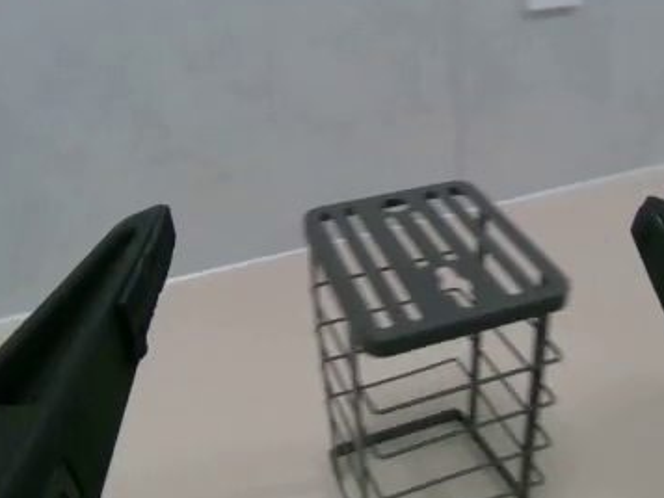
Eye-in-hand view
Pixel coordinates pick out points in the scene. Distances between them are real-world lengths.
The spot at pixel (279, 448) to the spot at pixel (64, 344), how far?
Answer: ~419 millimetres
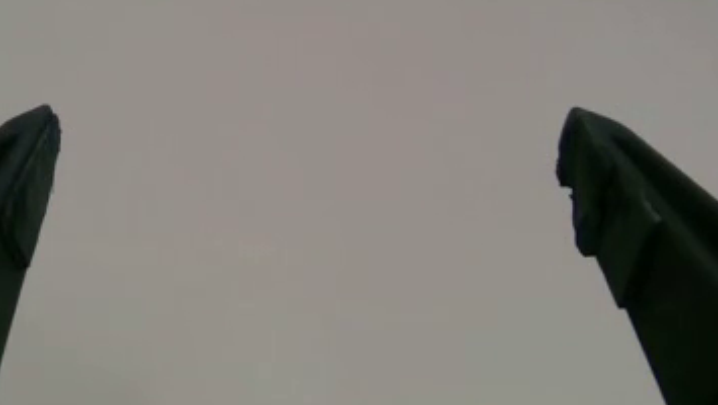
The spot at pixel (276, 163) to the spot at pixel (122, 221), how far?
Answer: ~101 millimetres
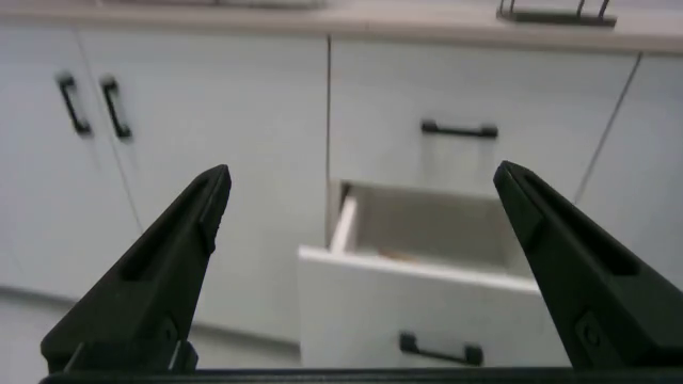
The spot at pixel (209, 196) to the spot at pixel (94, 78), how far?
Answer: ~590 millimetres
